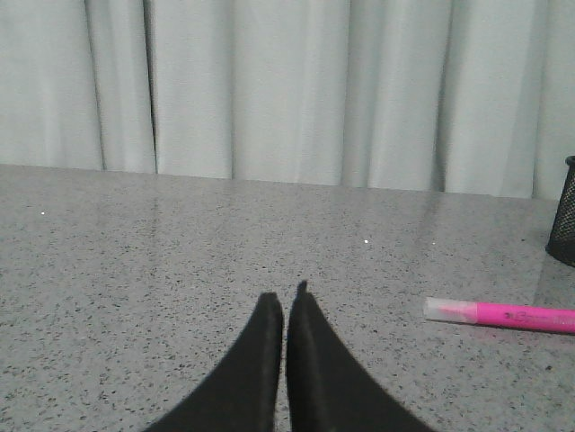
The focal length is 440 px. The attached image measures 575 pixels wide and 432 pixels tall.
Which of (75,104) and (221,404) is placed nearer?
(221,404)

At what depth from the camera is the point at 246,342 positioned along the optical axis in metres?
0.086

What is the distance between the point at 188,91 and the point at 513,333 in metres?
0.463

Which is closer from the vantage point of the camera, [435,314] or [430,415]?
[430,415]

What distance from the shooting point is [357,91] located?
0.625 metres

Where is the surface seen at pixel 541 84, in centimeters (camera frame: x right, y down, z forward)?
(34.8, -15.6, 61.5)

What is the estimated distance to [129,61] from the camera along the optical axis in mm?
572

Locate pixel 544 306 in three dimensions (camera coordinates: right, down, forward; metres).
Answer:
(0.203, 0.086, 0.354)

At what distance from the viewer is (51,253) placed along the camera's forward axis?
37.9 cm

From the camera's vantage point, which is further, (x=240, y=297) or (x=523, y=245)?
(x=523, y=245)

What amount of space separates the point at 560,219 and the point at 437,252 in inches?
5.06

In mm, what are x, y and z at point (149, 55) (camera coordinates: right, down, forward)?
(-180, -185, 580)

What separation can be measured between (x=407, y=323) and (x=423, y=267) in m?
0.099

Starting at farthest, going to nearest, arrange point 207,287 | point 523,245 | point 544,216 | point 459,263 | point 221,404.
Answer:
point 544,216 > point 523,245 > point 459,263 > point 207,287 > point 221,404

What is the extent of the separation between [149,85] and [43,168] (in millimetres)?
188

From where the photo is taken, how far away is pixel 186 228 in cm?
44.8

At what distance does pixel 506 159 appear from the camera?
0.631m

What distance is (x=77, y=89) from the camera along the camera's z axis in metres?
0.590

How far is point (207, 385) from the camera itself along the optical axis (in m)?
0.072

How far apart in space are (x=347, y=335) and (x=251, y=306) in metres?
0.071

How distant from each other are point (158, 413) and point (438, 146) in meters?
0.555

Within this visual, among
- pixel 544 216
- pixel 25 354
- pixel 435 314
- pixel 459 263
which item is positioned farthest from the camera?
pixel 544 216

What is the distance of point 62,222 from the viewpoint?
0.441 meters
